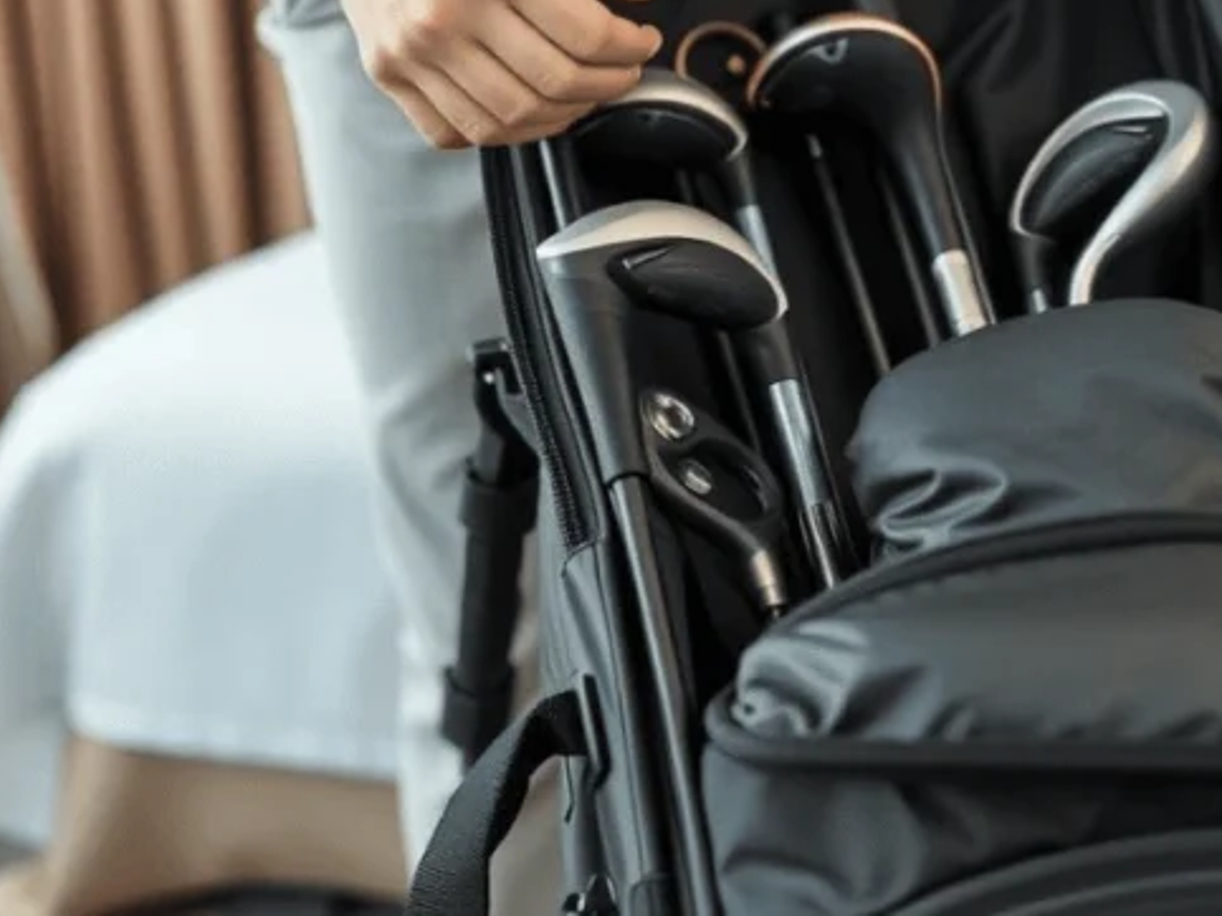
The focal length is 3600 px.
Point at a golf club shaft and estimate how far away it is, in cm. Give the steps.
Location: (800, 454)
Endpoints: (765, 327), (841, 580)
Span in the image = sqrt((841 - 765)^2 + (580 - 327)^2) = 264 px
Real span: about 11.5 cm
Depth = focal length * real span / span in the image = 3600 * 11.5 / 264 = 156.8 cm
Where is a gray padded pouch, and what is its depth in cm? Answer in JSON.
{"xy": [1076, 426], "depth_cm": 140.7}
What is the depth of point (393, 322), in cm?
187.3
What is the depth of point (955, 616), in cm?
132.7
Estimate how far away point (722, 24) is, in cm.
170.7
